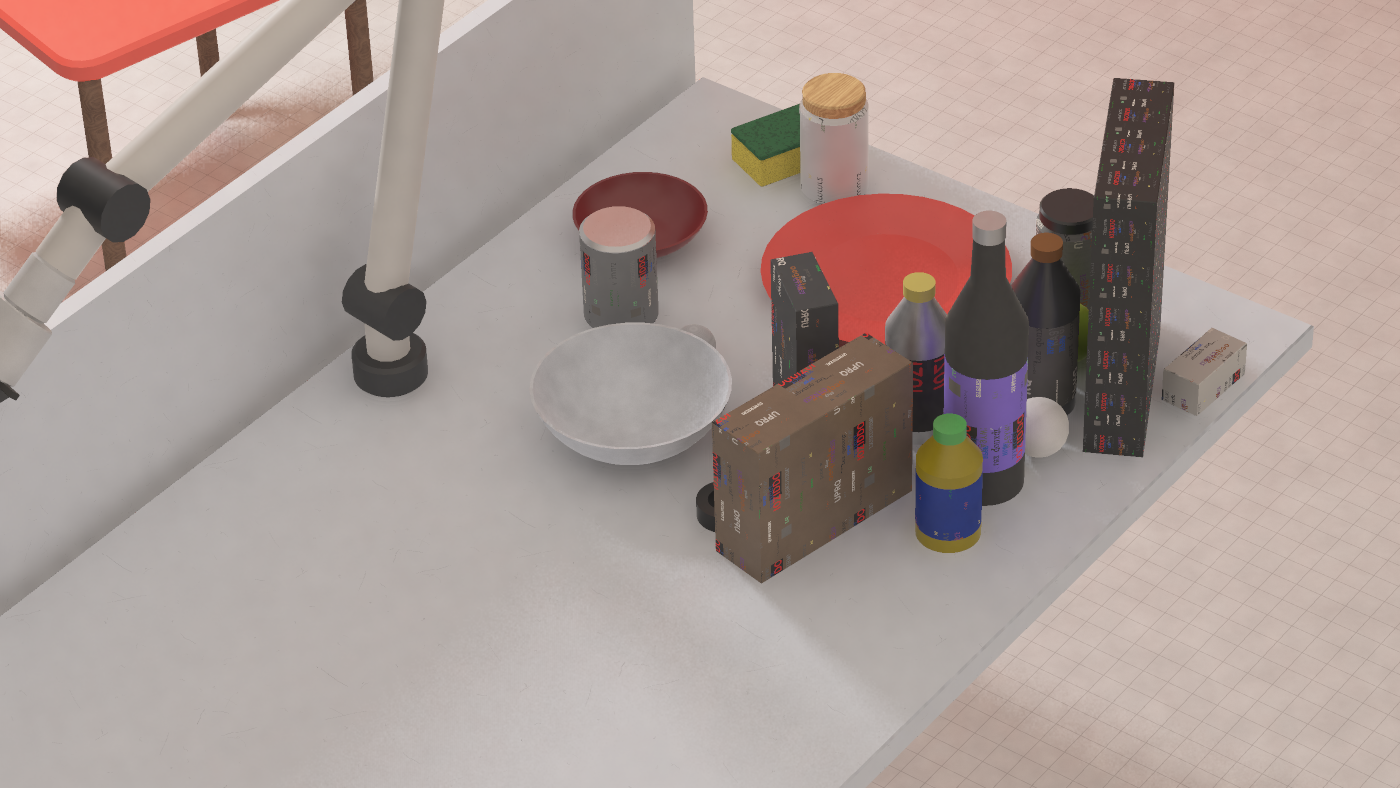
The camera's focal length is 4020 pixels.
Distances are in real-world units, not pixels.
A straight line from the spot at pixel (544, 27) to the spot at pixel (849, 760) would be 94 cm long.
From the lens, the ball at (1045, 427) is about 375 cm away.
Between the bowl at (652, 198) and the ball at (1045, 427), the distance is 56 cm.
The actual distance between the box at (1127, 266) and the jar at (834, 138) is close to 49 cm.
